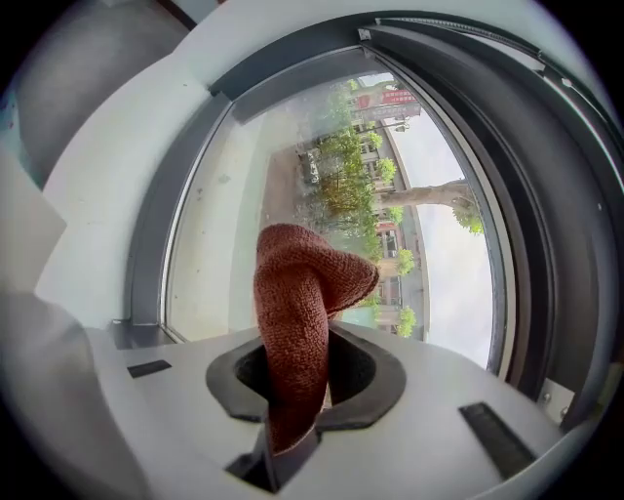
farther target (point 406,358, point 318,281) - point 318,281
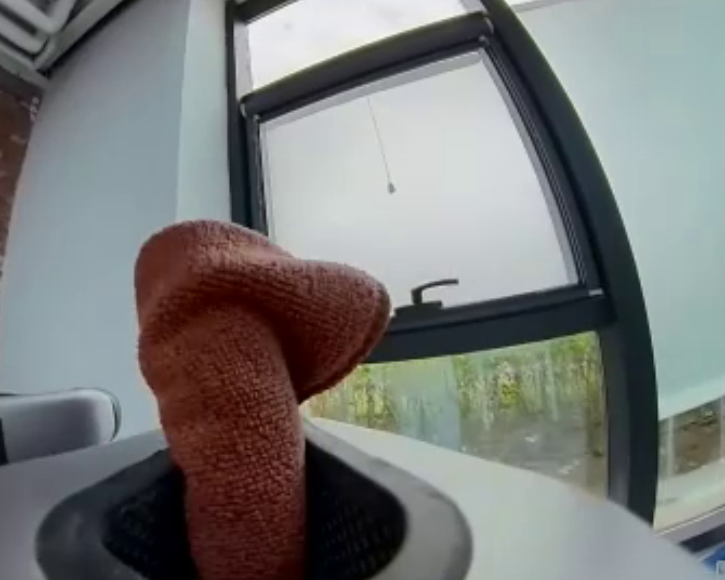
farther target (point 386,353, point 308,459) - point 386,353
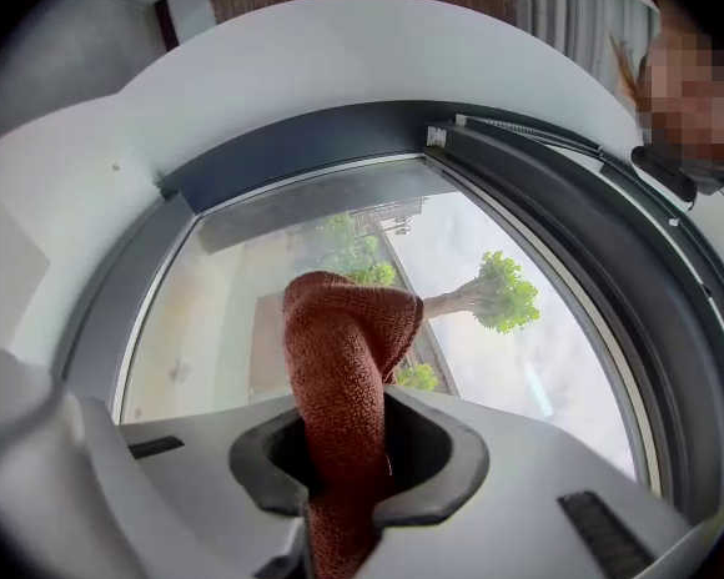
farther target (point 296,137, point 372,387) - point 296,137
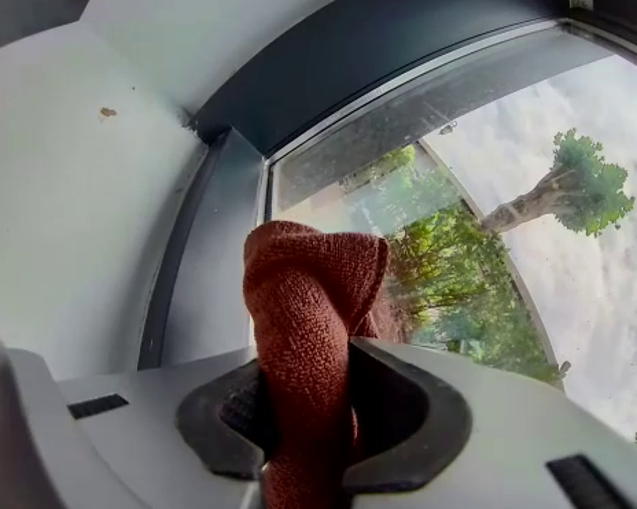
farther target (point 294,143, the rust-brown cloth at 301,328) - point 294,143
